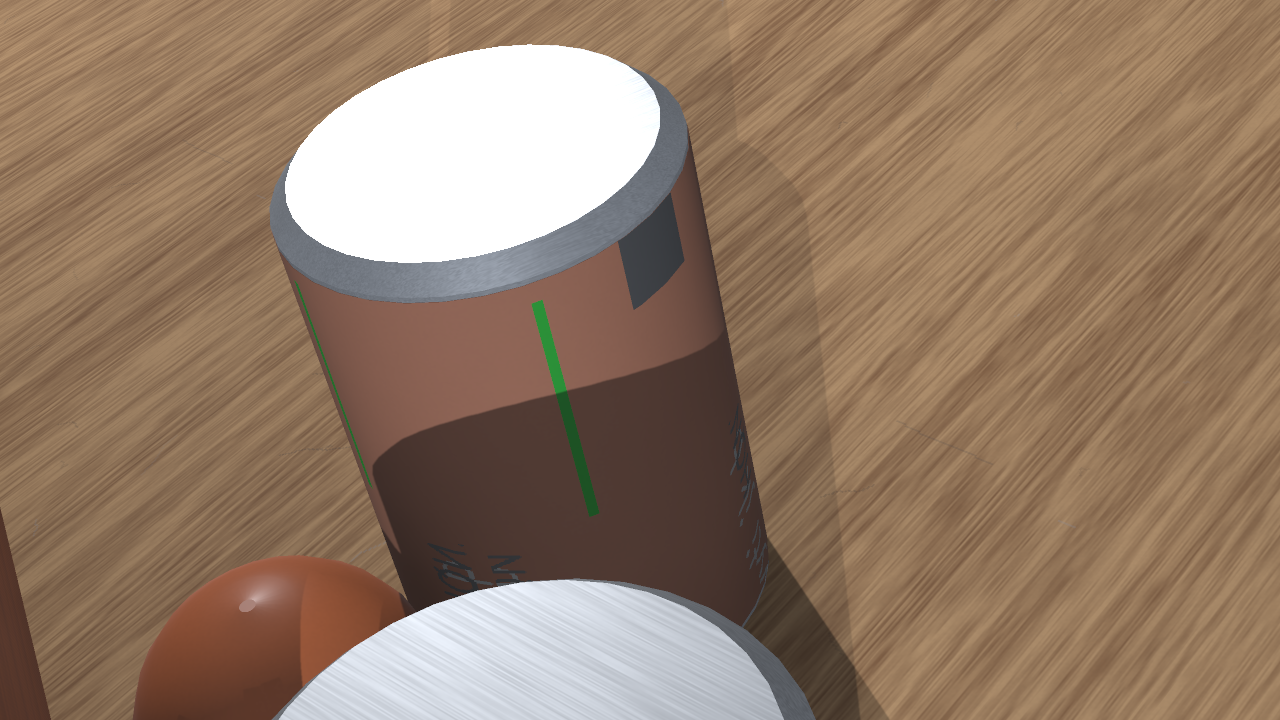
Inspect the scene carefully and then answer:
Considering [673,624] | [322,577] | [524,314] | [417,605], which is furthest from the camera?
[417,605]

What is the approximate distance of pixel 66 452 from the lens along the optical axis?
1.527 ft

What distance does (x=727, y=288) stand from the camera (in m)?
0.468

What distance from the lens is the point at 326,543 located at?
0.423 metres

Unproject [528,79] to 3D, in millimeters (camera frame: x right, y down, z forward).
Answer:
(-20, -50, 344)

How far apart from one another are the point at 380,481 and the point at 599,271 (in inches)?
2.57

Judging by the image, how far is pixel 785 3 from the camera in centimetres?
57.1

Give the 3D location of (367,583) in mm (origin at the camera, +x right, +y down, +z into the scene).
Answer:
(-49, 40, 342)

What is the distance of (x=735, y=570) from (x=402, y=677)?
0.458 feet

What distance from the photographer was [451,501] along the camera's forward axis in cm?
33.5

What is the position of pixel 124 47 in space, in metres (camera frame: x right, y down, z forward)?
(-0.168, -0.102, 0.626)

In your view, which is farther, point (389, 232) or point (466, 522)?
point (466, 522)

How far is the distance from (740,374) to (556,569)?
0.112 metres

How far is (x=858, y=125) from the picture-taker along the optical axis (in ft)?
1.684

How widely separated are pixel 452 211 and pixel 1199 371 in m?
0.184

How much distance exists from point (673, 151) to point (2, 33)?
404mm

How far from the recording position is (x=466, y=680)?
0.234m

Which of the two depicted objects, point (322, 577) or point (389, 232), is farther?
point (322, 577)

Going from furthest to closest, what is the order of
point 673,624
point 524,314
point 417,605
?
point 417,605 → point 524,314 → point 673,624

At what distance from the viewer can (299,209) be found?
1.063 feet

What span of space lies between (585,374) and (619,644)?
0.090 m

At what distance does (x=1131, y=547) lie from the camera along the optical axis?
38.0cm

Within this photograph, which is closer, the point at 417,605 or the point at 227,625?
the point at 227,625
